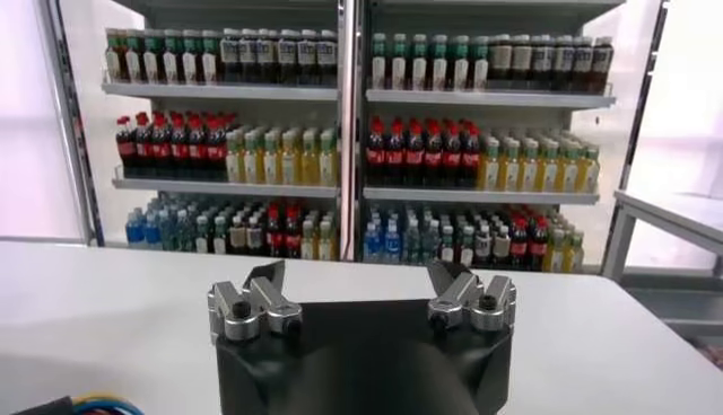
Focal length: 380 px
Ranking the point at column 59, row 97 and the point at column 166, row 226 by distance from the camera, which comes out farther?
Comparing the point at column 59, row 97 with the point at column 166, row 226, the object at greater depth is the point at column 59, row 97.

Estimate depth: the point at column 453, row 18. (Unit: meters)
The camera is separated from the point at column 453, row 18 by 1.52 m.

Give me the depth of the point at column 242, row 204. (Unit: meters)
The point at column 242, row 204 appears at a camera distance of 1.70 m.

Could you check if the point at column 592, row 127 is closer to the camera than 3 m? Reply YES or NO.
YES

How far does the point at column 403, row 58 sit from the point at column 242, row 204? (Unit: meters)
The Euclidean distance from the point at column 242, row 204 to the point at column 403, row 58 measures 0.94 m.

Distance of the point at column 403, row 58 from the lens? (Unit: meters)
The range from the camera to the point at column 403, row 58 is 1.36 m.

